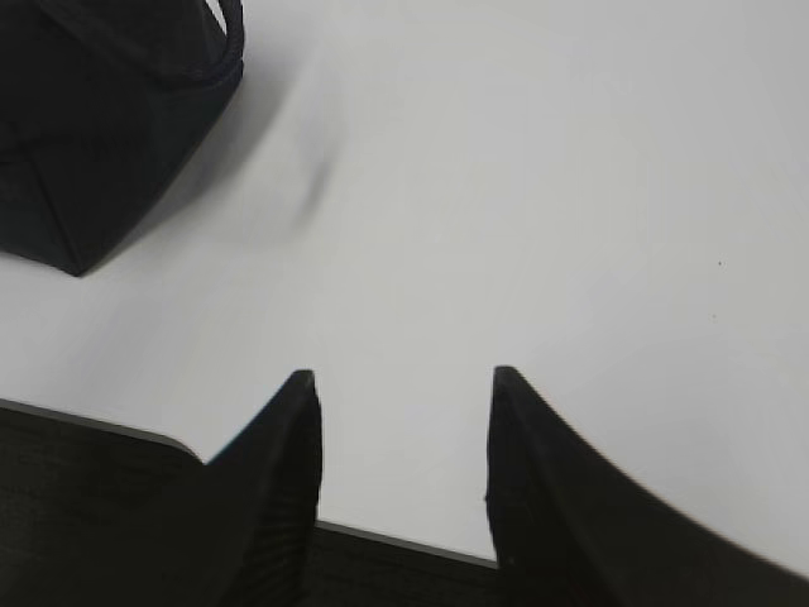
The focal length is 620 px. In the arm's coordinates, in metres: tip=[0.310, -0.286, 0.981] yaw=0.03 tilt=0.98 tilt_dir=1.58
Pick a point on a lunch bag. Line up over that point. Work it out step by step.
Lunch bag: pixel (103, 114)
Where the gripper would land: (383, 567)
Gap right in the image ≈ -0.171 m
Gap up in the image ≈ 0.246 m
Image right, in the arm's axes = (cos(yaw), sin(yaw)) = (cos(0.03), sin(0.03)) = (1.000, 0.030)
Image up, in the arm's axes = (-sin(yaw), cos(yaw)) = (-0.030, 1.000)
Move = gap right · image right + gap up · image up = -0.171 · (1.000, 0.030) + 0.246 · (-0.030, 1.000) = (-0.178, 0.241) m
Goal = tip + move = (0.310, -0.286) + (-0.178, 0.241) = (0.132, -0.045) m
Distance to move = √((-0.178)² + 0.241²) = 0.300 m
Lined up already (within 0.02 m)? 0.300 ≥ 0.02, so no
